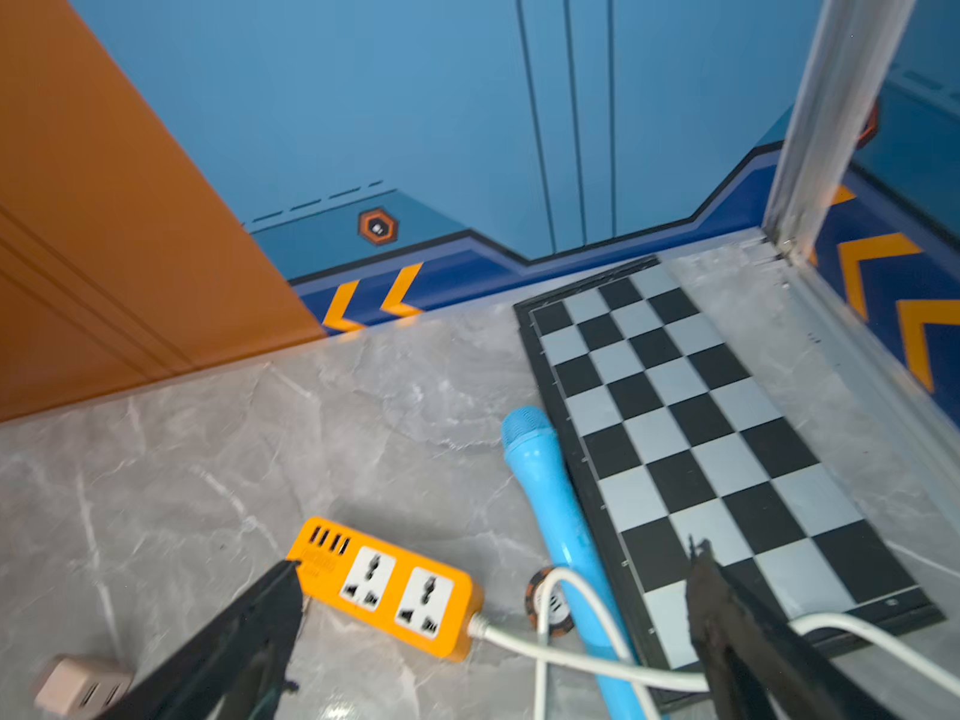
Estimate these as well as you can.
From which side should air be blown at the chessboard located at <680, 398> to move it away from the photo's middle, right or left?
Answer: left
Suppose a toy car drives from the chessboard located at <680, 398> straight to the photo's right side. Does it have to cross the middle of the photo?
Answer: no
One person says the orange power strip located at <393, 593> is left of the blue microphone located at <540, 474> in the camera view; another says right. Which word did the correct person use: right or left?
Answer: left
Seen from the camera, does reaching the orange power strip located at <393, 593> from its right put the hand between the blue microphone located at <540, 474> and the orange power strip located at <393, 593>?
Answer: yes
